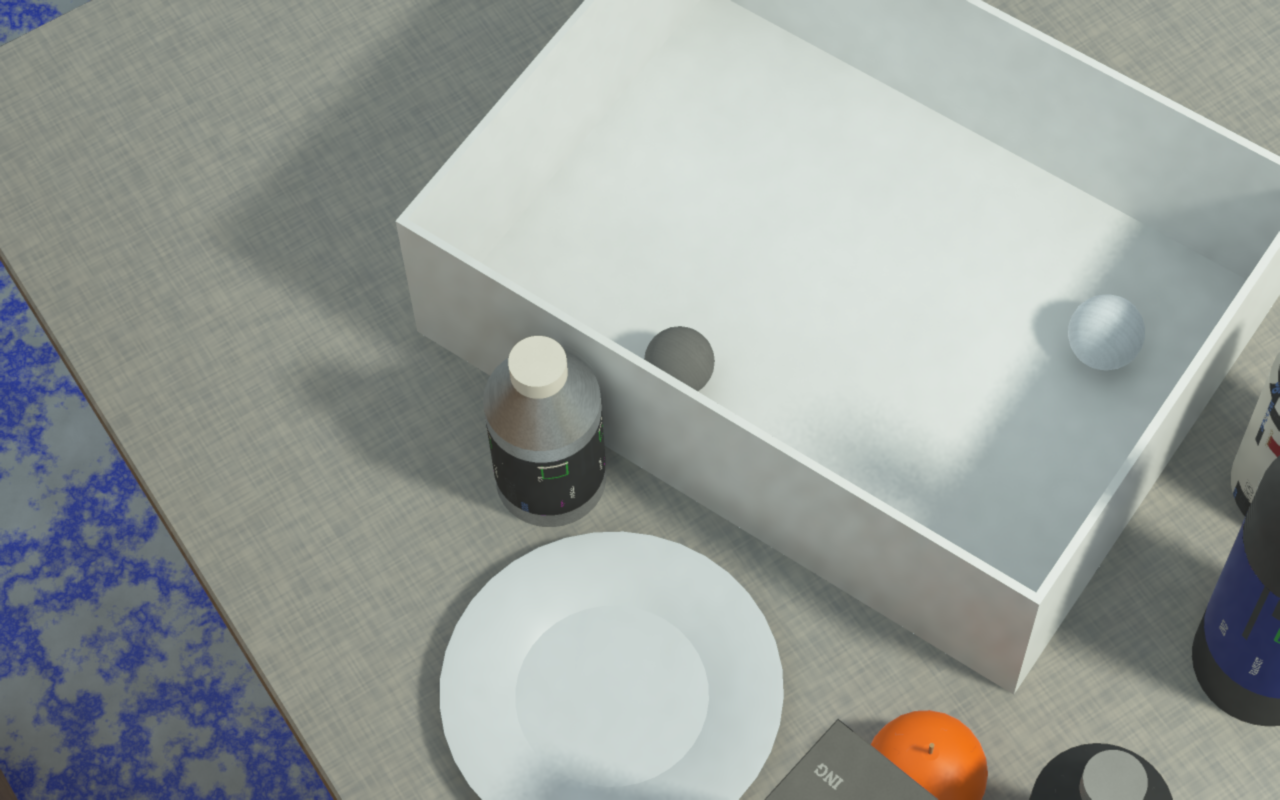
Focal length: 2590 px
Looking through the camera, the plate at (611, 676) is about 139 centimetres away.
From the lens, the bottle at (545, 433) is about 135 centimetres away.
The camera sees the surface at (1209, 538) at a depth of 143 centimetres.
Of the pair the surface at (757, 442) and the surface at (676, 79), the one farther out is the surface at (676, 79).
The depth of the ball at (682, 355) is 144 centimetres.
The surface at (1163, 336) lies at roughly 148 centimetres from the camera.
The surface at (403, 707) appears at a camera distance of 139 centimetres.
